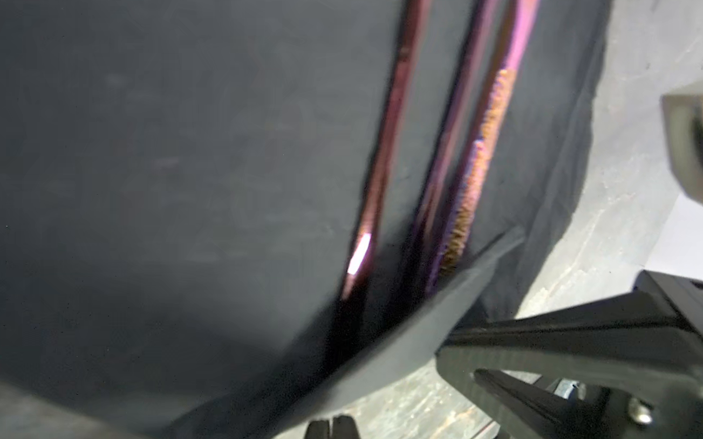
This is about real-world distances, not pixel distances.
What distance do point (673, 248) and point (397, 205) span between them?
0.602 metres

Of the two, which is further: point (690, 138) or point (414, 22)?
point (690, 138)

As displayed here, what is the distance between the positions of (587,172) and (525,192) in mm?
81

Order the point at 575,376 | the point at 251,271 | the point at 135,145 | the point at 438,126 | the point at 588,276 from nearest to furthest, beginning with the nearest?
the point at 135,145, the point at 251,271, the point at 438,126, the point at 575,376, the point at 588,276

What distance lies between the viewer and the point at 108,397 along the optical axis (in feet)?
0.221

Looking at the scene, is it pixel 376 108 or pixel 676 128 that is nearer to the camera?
pixel 376 108

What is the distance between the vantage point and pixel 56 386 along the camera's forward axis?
60mm

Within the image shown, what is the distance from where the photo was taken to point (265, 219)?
0.076 metres

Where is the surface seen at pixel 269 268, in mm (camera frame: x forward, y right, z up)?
(82, -19, -11)

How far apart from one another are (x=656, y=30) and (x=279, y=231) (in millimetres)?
236

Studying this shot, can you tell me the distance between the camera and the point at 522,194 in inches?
6.01

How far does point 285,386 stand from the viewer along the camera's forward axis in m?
0.101

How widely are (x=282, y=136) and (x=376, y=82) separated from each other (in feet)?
0.084

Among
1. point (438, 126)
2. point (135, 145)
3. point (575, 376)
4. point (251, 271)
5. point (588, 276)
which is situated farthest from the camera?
point (588, 276)

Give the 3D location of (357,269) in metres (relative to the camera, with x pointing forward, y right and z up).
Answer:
(0.104, 0.001, -0.013)

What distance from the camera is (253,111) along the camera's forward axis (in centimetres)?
6.6

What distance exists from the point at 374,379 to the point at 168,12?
0.364ft

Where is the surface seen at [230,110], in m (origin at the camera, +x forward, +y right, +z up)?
(0.063, -0.022, 0.018)

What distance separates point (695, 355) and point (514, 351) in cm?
4.7

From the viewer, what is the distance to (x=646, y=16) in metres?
0.191

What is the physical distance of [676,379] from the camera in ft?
0.355

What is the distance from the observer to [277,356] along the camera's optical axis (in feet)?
0.310

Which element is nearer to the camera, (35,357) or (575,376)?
(35,357)
